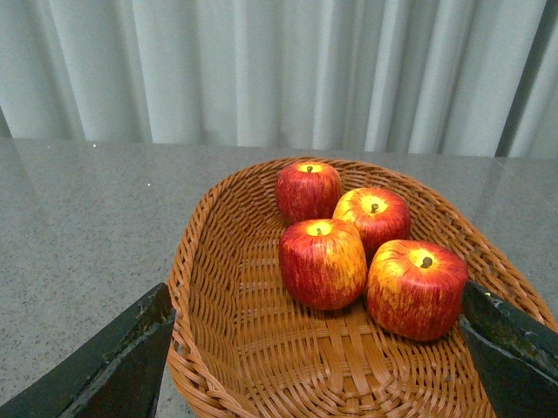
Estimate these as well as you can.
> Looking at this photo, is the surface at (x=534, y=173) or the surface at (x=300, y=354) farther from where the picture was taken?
the surface at (x=534, y=173)
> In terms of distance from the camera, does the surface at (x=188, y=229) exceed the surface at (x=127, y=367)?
yes
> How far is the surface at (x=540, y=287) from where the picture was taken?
roughly 12.8 inches
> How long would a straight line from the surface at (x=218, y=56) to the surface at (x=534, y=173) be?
roughly 22.4 inches
